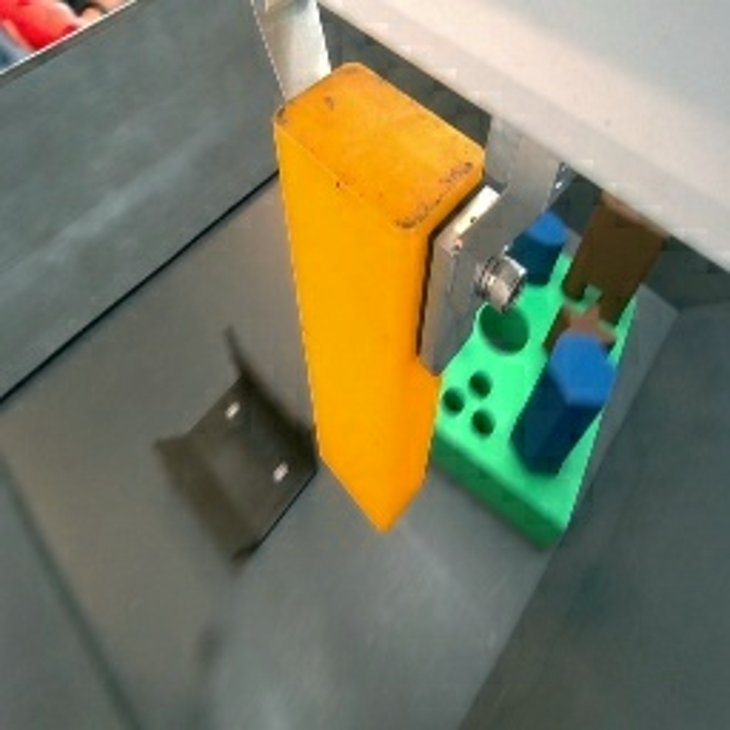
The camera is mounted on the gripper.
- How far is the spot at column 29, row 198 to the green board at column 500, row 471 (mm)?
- around 542 mm
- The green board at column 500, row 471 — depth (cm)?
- around 40.1 cm
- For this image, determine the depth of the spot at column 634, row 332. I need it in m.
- around 0.524 m
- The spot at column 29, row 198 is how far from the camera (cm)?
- around 48.8 cm
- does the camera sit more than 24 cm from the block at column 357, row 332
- nope
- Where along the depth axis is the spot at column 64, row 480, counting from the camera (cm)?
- around 44.5 cm
